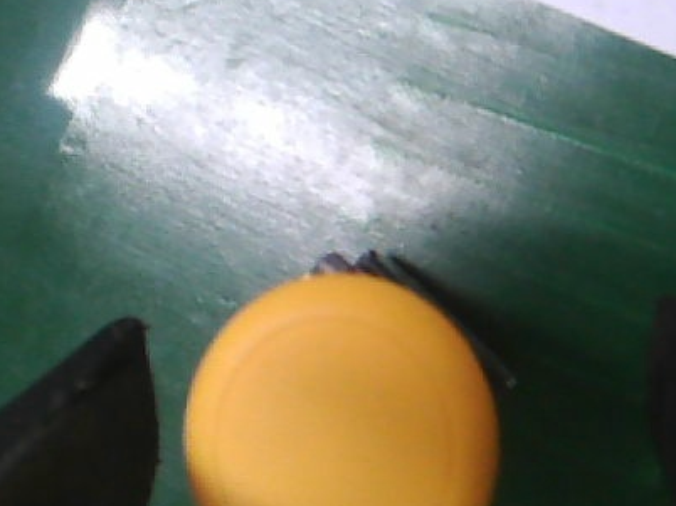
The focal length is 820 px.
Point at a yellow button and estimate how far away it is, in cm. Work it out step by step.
Position in the image: (342, 422)
Edges: (185, 421), (496, 421)
Apparent span = 496 - 185 = 311 px
Real span ~ 3.9 cm
Depth = focal length * real span / apparent span = 820 * 3.9 / 311 = 10.3 cm
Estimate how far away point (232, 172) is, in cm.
17.5
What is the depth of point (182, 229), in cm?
17.5
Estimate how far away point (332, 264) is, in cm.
16.9
